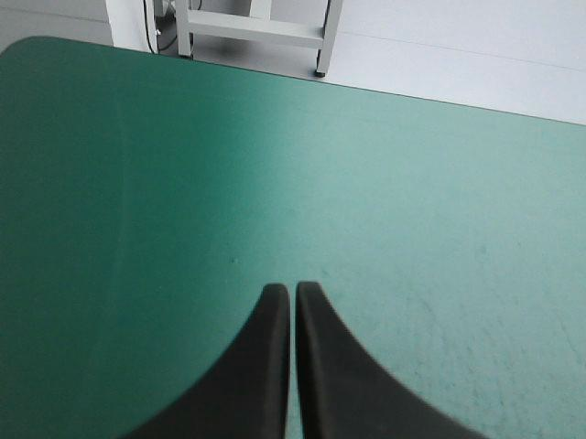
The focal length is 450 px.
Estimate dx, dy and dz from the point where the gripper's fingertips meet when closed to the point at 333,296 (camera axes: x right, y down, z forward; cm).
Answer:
(3.1, 4.1, 20.8)

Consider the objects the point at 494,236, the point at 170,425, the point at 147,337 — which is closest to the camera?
the point at 170,425

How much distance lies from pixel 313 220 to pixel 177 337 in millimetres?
143

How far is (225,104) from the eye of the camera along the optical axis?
0.460 m

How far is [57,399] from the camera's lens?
0.829 ft

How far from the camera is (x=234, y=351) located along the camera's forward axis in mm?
83

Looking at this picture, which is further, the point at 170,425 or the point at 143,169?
the point at 143,169

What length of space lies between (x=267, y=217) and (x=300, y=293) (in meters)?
0.260

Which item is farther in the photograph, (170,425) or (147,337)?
(147,337)

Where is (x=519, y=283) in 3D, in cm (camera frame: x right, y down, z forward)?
(18.5, 6.9, 36.7)

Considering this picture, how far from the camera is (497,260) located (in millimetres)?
380

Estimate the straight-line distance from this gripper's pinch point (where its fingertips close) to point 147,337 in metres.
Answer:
0.196

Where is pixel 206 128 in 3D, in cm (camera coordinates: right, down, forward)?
(-7.9, -6.5, 43.0)

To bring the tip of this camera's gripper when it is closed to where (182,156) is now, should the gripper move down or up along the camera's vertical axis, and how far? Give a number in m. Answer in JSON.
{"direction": "up", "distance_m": 0.067}

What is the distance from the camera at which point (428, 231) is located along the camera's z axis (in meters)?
0.388

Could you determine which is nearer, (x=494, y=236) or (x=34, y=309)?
(x=34, y=309)

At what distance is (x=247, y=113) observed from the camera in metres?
0.456

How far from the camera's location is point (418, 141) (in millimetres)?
475

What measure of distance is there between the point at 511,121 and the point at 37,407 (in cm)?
52.7

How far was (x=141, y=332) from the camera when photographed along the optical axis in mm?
286

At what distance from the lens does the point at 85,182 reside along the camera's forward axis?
36.0 cm

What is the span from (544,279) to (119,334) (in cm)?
32.7

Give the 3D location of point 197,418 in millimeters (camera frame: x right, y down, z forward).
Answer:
(-13, 30, 62)

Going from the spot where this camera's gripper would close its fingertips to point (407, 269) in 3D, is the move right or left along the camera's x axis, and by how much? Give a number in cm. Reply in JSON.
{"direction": "right", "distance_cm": 9.2}

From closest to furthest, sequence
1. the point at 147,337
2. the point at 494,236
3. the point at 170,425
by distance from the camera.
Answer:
the point at 170,425
the point at 147,337
the point at 494,236

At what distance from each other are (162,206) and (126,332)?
106mm

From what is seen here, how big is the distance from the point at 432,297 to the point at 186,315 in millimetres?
181
